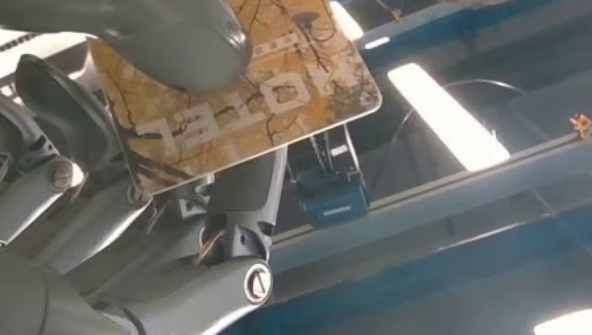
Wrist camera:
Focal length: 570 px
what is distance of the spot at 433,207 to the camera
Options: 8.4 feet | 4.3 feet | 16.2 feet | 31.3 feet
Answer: 8.4 feet
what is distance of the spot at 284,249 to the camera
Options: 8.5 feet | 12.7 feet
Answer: 8.5 feet
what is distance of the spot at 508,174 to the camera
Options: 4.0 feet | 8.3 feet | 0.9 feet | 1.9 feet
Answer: 8.3 feet
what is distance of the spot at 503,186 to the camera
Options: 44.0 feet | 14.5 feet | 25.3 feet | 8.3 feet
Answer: 8.3 feet
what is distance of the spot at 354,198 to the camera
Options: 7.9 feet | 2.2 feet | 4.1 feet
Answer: 7.9 feet
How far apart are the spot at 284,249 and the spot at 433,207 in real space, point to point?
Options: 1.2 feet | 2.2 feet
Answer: 2.2 feet
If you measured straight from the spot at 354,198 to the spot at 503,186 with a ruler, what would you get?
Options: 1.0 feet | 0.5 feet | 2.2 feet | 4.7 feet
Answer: 2.2 feet
